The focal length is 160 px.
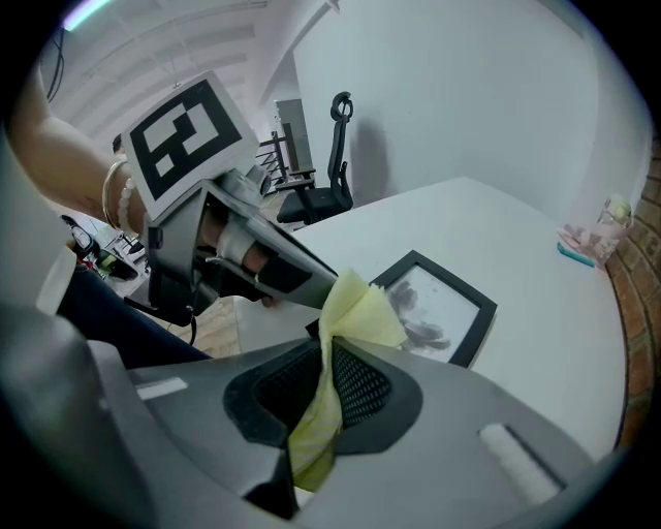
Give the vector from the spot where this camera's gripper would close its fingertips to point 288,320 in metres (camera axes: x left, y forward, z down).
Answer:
(0.033, 0.042, 0.008)

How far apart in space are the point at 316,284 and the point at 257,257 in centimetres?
4.3

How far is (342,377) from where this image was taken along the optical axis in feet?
0.274

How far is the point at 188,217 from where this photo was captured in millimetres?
66

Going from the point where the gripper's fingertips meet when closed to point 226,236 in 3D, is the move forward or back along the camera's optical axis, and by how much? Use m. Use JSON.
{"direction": "back", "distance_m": 0.024}

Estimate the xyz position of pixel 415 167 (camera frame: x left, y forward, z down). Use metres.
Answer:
(-0.523, 0.773, -0.554)

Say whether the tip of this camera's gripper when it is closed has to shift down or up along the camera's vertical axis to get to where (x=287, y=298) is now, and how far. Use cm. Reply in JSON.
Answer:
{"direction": "up", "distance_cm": 2.7}

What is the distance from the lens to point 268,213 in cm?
233.4

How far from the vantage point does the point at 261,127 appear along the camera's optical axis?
3.033 metres

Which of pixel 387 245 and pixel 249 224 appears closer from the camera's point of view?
pixel 249 224

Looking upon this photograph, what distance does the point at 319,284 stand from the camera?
0.351 ft

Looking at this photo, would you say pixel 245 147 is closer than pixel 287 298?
Yes

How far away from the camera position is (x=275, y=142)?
272.2 centimetres

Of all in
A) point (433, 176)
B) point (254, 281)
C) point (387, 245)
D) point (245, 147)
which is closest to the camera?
point (245, 147)

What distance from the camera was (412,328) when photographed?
0.380 ft

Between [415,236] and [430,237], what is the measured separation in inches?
0.92

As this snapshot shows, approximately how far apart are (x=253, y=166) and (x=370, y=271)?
0.156 meters

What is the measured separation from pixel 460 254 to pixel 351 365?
0.207 meters

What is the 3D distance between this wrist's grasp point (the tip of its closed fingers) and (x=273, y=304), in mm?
79

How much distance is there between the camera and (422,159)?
2.307 feet

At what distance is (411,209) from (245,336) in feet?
1.115

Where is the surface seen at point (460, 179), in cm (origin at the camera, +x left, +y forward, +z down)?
(-47.2, 41.7, -29.1)

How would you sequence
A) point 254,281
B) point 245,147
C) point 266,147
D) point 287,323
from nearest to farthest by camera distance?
1. point 245,147
2. point 254,281
3. point 287,323
4. point 266,147

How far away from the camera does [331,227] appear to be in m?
0.263

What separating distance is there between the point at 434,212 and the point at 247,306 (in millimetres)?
351

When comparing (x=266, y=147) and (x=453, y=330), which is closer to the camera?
(x=453, y=330)

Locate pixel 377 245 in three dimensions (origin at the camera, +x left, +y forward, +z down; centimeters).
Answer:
(-7.0, 21.3, -2.2)
